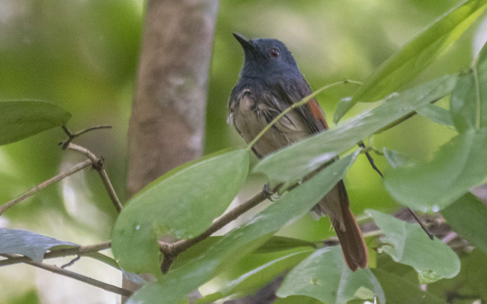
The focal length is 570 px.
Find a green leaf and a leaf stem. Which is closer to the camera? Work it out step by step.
Green leaf: at (347, 133), depth ≈ 29.3 cm
Leaf stem: at (297, 105), depth ≈ 36.7 cm
Depths: 29.3 < 36.7
Closer: green leaf
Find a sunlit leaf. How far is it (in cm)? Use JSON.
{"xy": [243, 237], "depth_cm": 30.2}
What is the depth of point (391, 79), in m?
0.34
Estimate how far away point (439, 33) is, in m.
0.34
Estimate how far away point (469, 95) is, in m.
0.29
